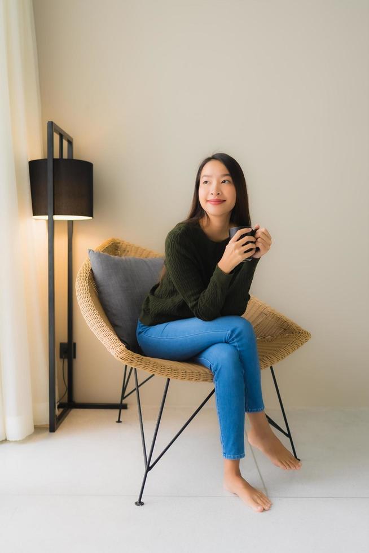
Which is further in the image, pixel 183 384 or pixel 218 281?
pixel 183 384

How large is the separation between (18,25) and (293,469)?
2.18 metres

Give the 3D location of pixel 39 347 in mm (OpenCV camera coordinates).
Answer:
(-674, 329, 2271)

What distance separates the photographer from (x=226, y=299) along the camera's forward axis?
1.84m

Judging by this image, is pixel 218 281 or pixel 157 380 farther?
pixel 157 380

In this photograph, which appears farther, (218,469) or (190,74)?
(190,74)

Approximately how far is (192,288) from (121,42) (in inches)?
56.1

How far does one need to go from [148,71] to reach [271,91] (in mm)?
624

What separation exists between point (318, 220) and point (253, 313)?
0.64 metres

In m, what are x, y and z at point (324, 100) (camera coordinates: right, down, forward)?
(0.70, -0.88, 2.46)

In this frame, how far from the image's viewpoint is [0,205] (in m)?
2.00

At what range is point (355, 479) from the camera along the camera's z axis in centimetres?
183

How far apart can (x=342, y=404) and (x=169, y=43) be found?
2069 millimetres

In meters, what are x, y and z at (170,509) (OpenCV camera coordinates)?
(-0.05, 0.77, 1.61)

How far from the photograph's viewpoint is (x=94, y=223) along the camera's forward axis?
253 centimetres

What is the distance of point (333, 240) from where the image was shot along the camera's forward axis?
2533mm

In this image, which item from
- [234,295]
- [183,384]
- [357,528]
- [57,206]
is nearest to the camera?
[357,528]

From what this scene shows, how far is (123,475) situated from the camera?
1.83m

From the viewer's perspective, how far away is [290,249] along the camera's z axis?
2.54 meters

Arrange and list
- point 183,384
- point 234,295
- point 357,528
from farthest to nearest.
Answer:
1. point 183,384
2. point 234,295
3. point 357,528

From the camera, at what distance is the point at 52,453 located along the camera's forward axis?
78.8 inches

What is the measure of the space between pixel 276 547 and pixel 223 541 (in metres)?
0.16

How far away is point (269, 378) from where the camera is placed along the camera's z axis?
2.60 meters
